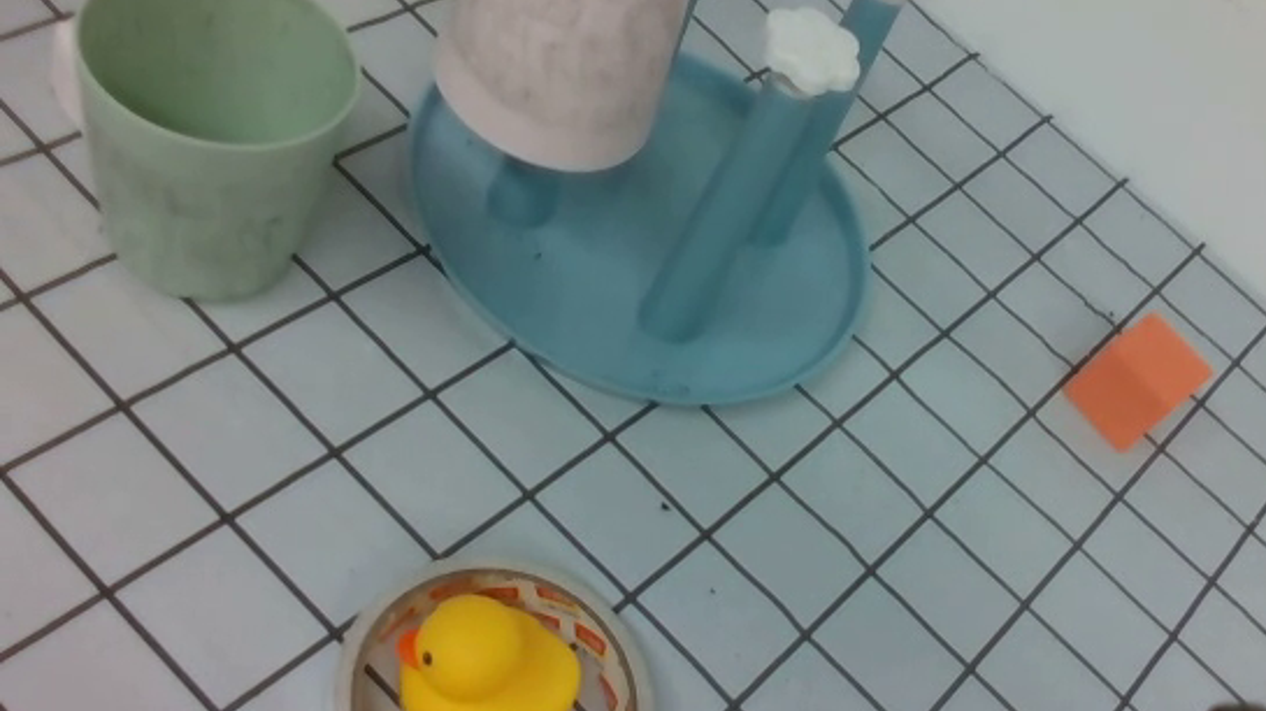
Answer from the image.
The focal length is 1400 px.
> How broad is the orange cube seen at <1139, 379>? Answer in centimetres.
around 5.0 centimetres
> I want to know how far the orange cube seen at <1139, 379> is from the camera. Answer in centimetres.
around 55.3 centimetres
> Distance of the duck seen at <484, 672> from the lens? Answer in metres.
around 0.377 metres
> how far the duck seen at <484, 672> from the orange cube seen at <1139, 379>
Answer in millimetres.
around 299 millimetres
